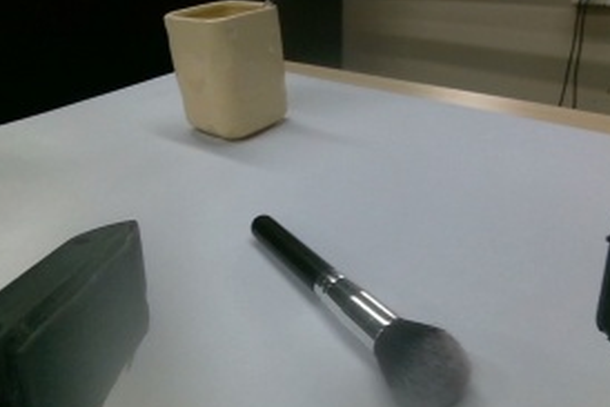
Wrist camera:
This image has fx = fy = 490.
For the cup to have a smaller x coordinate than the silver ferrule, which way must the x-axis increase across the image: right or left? Right.
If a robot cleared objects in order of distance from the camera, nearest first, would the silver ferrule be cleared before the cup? Yes.
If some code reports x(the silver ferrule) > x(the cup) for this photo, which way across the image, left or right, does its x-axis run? Right.
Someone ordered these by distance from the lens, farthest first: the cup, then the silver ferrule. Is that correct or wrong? Correct.
